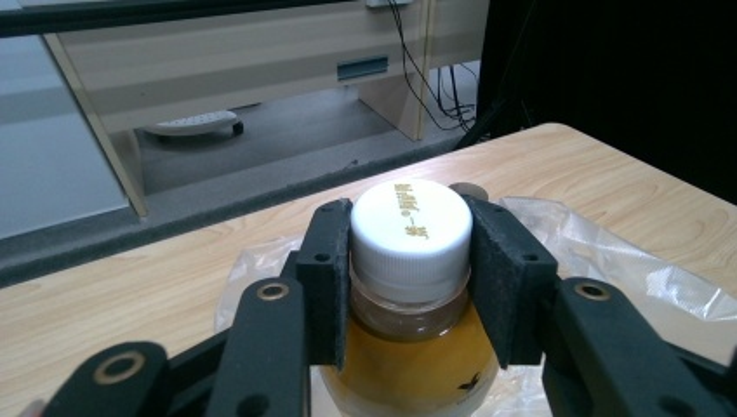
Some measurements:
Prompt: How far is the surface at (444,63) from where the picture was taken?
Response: 1.571 m

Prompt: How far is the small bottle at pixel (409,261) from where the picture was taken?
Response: 0.077 m

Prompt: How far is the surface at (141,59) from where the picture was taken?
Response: 1.099 m

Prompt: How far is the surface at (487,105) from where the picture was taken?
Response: 1.440 m

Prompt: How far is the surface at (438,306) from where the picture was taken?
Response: 0.082 m

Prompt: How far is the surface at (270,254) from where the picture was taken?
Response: 0.253 m

